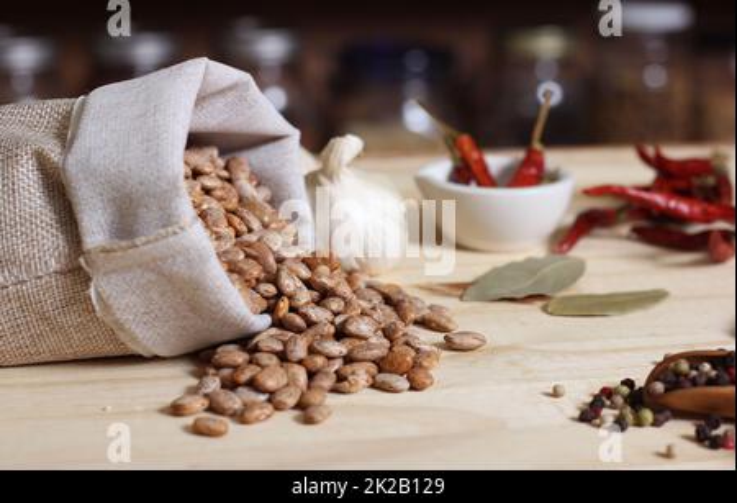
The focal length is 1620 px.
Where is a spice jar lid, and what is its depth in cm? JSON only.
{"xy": [138, 51], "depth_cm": 113.9}
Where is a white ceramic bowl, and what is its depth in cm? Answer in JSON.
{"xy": [500, 207], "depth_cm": 86.7}
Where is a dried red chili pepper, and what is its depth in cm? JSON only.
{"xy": [534, 151], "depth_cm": 90.1}
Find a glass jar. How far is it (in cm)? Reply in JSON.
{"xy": [393, 94], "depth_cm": 111.1}
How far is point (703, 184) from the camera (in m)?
0.946
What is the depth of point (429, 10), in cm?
135.9
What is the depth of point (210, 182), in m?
0.771
